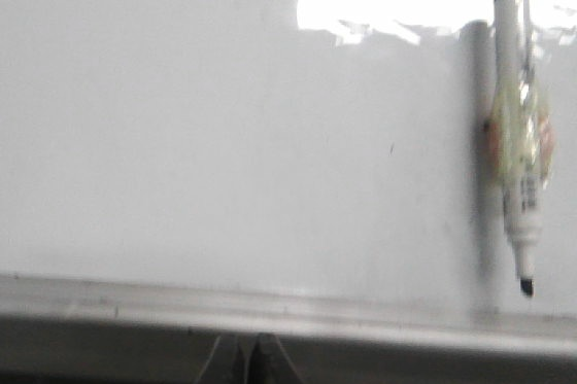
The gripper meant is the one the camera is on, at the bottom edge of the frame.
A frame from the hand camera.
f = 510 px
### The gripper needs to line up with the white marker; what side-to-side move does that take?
12.3 centimetres to the right, approximately.

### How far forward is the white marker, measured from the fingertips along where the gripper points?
Around 12.7 centimetres forward.

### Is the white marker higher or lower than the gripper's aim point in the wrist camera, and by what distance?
3.1 centimetres up in the wrist view.

